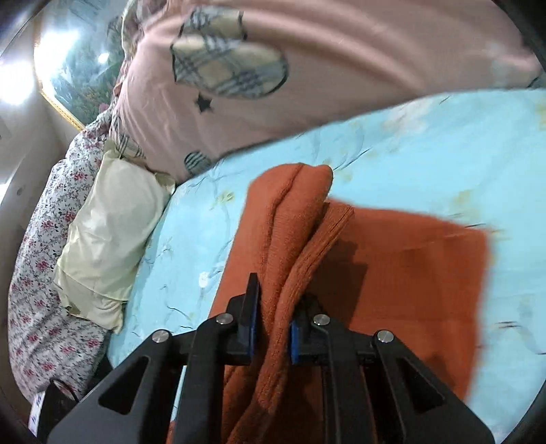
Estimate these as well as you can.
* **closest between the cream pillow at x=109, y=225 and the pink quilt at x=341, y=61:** pink quilt
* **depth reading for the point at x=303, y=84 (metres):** 0.25
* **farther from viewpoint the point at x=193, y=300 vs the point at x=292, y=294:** point at x=193, y=300
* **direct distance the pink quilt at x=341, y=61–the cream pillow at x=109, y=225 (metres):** 0.70
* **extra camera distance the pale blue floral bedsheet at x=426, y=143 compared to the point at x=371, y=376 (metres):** 0.12
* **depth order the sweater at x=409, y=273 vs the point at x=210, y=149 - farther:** point at x=210, y=149
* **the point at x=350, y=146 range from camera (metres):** 0.26
